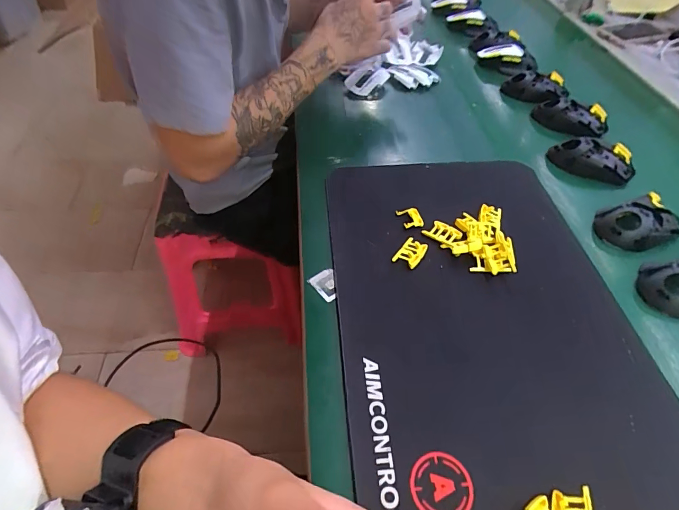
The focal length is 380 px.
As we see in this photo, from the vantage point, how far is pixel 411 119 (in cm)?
72.3

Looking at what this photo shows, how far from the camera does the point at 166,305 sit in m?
1.161

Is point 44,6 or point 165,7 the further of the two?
point 44,6

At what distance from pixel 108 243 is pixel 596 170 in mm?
1508

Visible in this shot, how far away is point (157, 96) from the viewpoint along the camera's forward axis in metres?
0.418

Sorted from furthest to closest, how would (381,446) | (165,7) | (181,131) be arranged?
(181,131)
(165,7)
(381,446)

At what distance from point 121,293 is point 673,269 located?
1267 millimetres

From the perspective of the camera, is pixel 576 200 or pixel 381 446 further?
pixel 576 200

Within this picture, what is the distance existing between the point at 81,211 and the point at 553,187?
1.602 m

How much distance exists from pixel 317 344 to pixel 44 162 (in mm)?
1805

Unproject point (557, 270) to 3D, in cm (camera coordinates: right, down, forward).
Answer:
(26.3, 1.9, 45.9)

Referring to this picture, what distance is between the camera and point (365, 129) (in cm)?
74.5

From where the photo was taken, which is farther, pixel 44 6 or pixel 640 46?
pixel 44 6

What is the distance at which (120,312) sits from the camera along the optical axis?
1142 mm

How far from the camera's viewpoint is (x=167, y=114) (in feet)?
1.418

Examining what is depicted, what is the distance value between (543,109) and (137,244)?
4.423 feet

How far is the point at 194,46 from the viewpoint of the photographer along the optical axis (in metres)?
0.385

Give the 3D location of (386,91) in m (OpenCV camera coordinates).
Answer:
(0.090, -0.310, 0.720)

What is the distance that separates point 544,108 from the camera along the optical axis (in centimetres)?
67.2

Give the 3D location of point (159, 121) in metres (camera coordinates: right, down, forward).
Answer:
(-0.212, -0.157, 0.449)

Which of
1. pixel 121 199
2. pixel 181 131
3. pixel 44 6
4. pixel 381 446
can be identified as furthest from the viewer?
pixel 44 6

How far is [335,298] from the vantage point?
16.21 inches

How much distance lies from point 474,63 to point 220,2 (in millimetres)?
625
